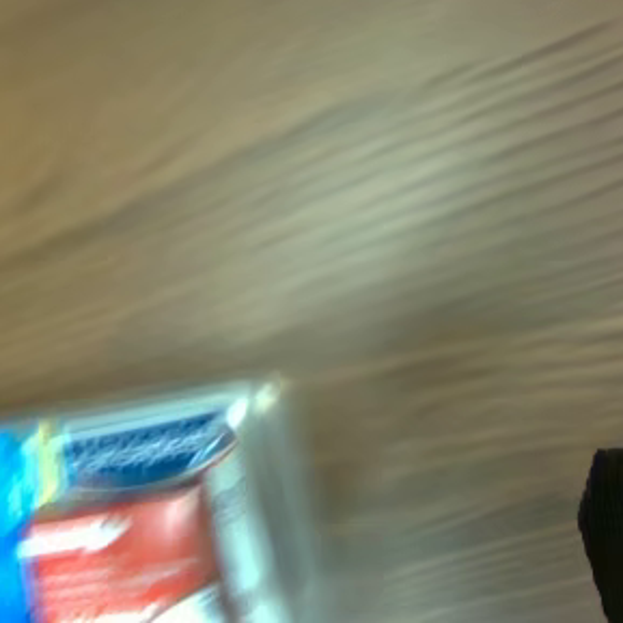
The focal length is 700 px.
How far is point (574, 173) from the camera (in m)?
0.305
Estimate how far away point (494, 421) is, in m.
0.305
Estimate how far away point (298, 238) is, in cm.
32.9
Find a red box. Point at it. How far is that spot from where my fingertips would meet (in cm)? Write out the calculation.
Where the fingertips would meet: at (238, 489), depth ≈ 9.5 cm
Red box: at (119, 557), depth ≈ 25.1 cm
Ahead = object depth - fingertip depth = 25.1 - 9.5 = 15.6 cm
Right of the fingertips ≈ -4.3 cm
Down from the fingertips ≈ 8.3 cm
Distance = √(ahead² + right² + down²) = √(15.6² + (-4.3)² + 8.3²) = 18.2 cm
